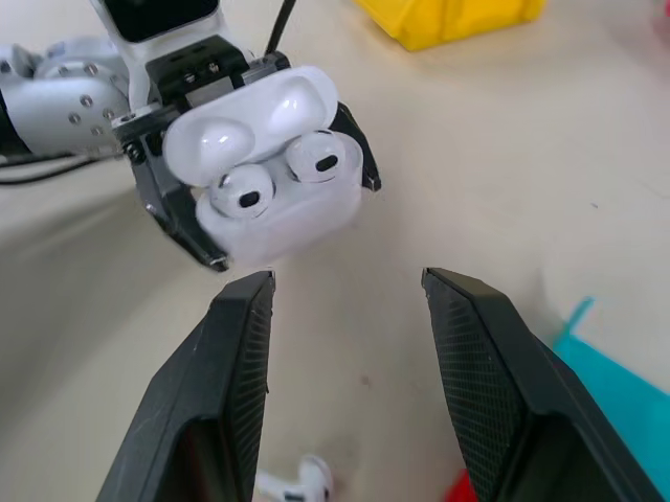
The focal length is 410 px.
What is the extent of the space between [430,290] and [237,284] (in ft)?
0.151

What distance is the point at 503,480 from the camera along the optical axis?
6.4 cm

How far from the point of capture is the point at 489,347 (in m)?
0.067

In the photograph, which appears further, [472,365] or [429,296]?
[429,296]

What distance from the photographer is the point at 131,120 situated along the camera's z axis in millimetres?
154

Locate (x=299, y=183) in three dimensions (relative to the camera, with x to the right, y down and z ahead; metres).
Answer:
(-0.011, -0.022, 0.137)

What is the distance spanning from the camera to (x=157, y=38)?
0.546ft

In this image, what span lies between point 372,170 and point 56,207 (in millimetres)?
222

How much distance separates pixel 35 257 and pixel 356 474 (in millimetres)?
222

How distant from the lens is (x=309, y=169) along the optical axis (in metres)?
0.134

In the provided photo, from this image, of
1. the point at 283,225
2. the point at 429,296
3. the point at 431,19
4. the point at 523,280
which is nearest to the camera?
the point at 429,296

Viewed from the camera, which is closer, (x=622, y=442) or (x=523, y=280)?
(x=622, y=442)

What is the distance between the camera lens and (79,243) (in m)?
0.249

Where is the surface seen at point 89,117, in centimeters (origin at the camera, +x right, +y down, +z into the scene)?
(-13.1, -7.2, 22.2)

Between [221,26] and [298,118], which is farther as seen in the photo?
[221,26]

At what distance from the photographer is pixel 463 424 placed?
0.077 metres

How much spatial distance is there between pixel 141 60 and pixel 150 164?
0.050 m

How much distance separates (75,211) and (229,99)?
0.623ft

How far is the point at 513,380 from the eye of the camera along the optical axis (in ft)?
0.198

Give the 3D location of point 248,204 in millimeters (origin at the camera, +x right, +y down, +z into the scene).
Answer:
(-27, -15, 133)

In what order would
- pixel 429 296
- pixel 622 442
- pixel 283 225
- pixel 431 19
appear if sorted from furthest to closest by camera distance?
1. pixel 431 19
2. pixel 283 225
3. pixel 429 296
4. pixel 622 442

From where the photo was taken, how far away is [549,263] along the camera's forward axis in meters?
0.219

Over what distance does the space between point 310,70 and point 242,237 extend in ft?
0.196
